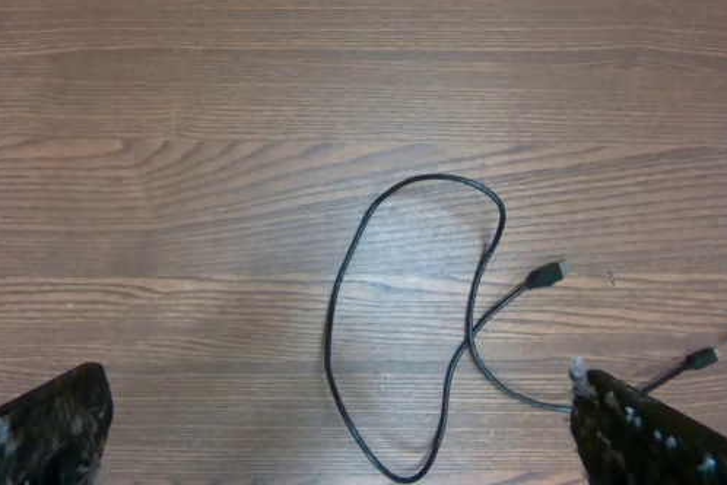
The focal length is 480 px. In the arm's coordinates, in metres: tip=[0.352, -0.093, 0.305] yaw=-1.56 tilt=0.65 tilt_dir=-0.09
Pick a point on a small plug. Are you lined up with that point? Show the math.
Small plug: at (546, 273)
Spot straight below the gripper: (317, 333)
Offset right in the picture ≈ 0.201 m
Offset up in the picture ≈ 0.053 m
Picture right, in the arm's axes = (cos(yaw), sin(yaw)) = (cos(-1.56), sin(-1.56)) = (0.011, -1.000)
Picture up, in the arm's axes = (-sin(yaw), cos(yaw)) = (1.000, 0.011)
Move = offset right * picture right + offset up * picture up = 0.201 * (0.011, -1.000) + 0.053 * (1.000, 0.011) = (0.055, -0.200) m
Target = tip + move = (0.352, -0.093) + (0.055, -0.200) = (0.407, -0.293) m
Distance to move = sqrt(0.055^2 + (-0.200)^2) = 0.207 m
Lined up (within 0.02 m)? 0.207 >= 0.02, so no
